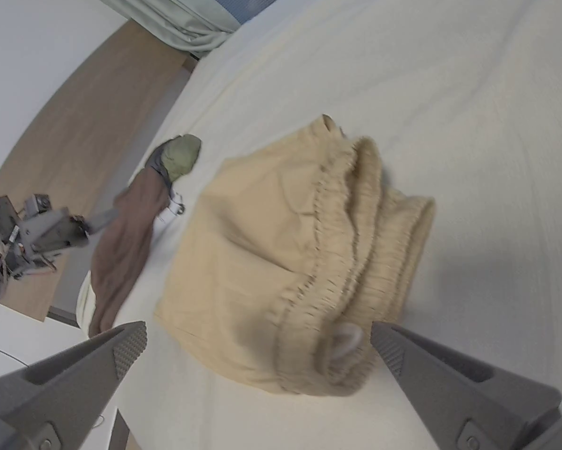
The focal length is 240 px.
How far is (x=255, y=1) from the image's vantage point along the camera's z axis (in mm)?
924

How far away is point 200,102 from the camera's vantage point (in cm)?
67.7

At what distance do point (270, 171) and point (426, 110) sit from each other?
16.4 cm

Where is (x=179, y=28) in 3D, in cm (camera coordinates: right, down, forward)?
(-49.8, -98.6, 93.2)

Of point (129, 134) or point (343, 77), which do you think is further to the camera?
point (129, 134)

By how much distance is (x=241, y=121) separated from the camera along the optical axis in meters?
0.423

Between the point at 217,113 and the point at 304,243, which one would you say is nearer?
the point at 304,243

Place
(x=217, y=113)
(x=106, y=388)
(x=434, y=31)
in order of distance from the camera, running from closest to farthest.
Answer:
(x=106, y=388) → (x=434, y=31) → (x=217, y=113)

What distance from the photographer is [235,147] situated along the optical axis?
394 mm

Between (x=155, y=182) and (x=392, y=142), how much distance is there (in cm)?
49.2

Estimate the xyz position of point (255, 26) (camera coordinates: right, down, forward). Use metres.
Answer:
(-0.085, -0.775, 0.777)

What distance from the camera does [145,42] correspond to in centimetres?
93.1

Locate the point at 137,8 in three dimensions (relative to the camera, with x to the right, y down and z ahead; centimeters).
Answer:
(-67.8, -104.3, 78.7)

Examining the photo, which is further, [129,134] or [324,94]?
[129,134]

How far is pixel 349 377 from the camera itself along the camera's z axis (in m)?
0.126

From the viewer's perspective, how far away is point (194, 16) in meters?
0.904

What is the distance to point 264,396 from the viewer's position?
0.586ft

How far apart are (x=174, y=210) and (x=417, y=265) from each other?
0.416 meters

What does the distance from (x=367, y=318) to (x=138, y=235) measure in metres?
0.463

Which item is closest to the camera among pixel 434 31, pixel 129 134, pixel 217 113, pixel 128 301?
pixel 434 31

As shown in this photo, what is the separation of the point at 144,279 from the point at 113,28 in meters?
1.299

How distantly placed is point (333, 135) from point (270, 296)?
16.9cm

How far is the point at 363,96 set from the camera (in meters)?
0.246
